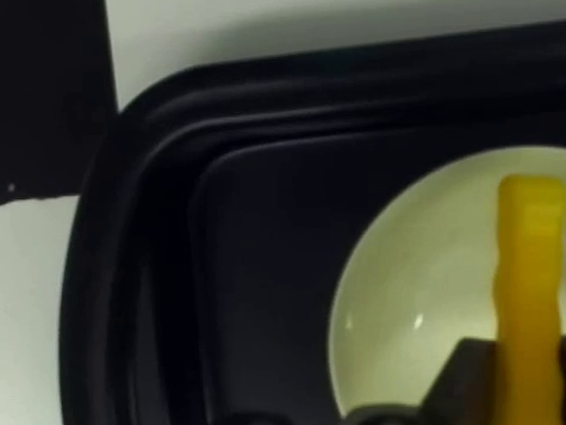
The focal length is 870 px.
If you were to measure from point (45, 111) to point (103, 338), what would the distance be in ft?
0.225

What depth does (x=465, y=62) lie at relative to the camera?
0.606 ft

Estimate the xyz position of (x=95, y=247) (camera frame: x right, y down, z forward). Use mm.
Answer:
(-42, 8, 201)

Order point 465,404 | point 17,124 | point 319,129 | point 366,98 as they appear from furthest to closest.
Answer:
point 17,124 → point 319,129 → point 366,98 → point 465,404

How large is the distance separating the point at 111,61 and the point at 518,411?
0.455ft

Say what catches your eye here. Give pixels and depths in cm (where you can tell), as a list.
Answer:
- cream bowl (409, 263)
- black tray (98, 299): 20.1 cm

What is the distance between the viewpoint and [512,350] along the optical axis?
0.506 feet

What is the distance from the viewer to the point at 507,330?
0.155 m

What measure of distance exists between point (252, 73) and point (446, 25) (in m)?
0.052

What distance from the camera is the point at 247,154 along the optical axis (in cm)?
22.2

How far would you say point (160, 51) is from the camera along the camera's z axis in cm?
23.0

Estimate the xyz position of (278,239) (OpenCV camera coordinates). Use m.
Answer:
(-0.001, 0.007, 0.220)

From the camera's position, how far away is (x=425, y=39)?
0.188 metres

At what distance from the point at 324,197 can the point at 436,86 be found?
0.144 ft

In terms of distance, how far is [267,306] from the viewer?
221mm

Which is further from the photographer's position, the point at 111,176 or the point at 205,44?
the point at 205,44

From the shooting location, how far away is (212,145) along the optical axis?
0.697 ft

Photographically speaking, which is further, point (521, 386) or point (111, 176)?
point (111, 176)
